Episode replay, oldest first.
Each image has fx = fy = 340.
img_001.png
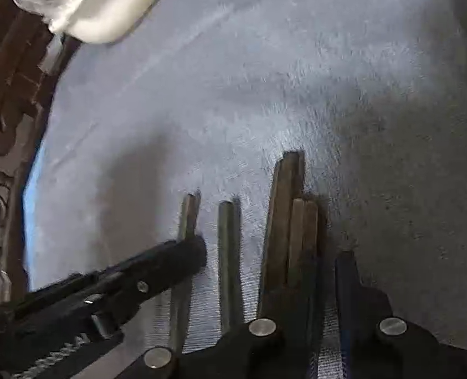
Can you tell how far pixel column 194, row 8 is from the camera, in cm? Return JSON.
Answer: {"result_cm": 28.0}
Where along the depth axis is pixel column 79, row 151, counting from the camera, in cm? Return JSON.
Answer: {"result_cm": 34.0}
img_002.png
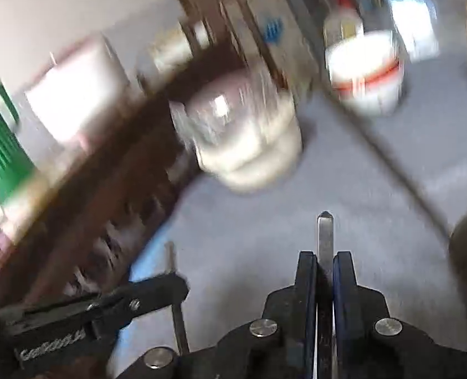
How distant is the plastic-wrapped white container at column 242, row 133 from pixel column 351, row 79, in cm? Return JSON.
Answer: {"result_cm": 17.9}
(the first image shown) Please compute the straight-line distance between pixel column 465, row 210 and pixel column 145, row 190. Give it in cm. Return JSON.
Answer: {"result_cm": 19.5}
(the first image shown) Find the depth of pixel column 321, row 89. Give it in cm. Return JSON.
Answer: {"result_cm": 16.3}
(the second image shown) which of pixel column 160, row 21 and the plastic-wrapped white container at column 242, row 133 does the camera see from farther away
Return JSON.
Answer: {"result": "pixel column 160, row 21"}
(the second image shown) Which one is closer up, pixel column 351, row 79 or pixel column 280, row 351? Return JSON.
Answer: {"result": "pixel column 280, row 351"}
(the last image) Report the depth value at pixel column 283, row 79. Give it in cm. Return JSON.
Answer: {"result_cm": 155.8}
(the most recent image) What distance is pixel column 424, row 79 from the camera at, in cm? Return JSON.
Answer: {"result_cm": 51.1}
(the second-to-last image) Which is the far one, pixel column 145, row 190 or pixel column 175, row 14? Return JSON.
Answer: {"result": "pixel column 175, row 14"}
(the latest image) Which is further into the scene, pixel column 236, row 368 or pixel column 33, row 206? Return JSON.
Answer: {"result": "pixel column 33, row 206"}
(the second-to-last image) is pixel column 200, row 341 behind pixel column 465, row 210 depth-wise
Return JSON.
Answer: {"result": true}
